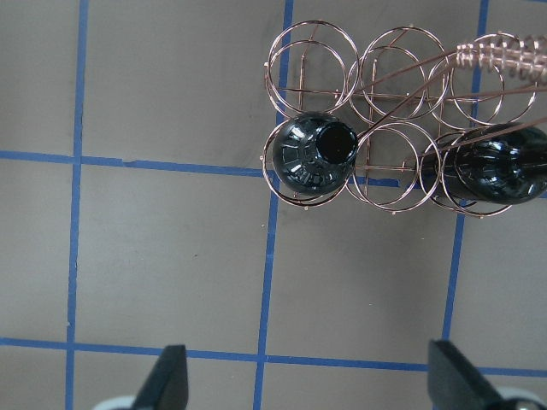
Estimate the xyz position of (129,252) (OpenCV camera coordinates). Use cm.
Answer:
(-18.7, 6.3, 49.5)

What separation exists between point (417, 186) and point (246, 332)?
285 mm

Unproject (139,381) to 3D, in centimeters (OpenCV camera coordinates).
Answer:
(-18.0, 23.2, 51.1)

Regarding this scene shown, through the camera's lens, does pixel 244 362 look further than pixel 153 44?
Yes

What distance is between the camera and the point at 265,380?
1.689 ft

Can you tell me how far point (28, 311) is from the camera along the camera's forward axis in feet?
1.64

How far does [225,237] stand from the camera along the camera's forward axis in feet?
1.63

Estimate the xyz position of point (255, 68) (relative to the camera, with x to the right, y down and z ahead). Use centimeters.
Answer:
(-2.8, -16.2, 47.7)

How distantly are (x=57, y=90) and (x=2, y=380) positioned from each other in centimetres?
38.0

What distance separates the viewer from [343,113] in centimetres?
48.5

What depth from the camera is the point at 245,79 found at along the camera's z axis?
478 mm

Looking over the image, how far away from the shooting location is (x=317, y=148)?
0.24 metres

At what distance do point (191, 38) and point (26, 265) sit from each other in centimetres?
34.8

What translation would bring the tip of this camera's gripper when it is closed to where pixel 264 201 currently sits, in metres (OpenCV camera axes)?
(-0.028, -0.062, 0.333)

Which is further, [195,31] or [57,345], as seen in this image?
[57,345]

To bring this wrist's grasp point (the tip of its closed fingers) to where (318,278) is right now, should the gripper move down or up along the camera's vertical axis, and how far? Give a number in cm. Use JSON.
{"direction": "down", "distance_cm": 3.8}

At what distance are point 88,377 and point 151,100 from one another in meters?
0.36

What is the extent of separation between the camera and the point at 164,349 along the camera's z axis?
508mm

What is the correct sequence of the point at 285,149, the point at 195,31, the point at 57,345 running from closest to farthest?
the point at 285,149 < the point at 195,31 < the point at 57,345

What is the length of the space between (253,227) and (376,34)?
0.28 meters

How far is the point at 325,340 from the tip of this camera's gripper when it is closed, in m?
0.38

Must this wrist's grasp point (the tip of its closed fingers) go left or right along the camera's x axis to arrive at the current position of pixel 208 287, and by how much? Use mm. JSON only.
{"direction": "left", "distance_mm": 99}

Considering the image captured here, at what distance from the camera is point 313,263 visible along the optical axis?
1.645 feet

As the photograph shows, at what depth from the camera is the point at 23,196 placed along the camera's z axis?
48.5 centimetres

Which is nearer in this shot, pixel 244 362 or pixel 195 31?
pixel 195 31

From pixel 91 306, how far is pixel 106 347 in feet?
0.19

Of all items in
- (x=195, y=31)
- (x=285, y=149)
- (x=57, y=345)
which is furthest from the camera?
(x=57, y=345)
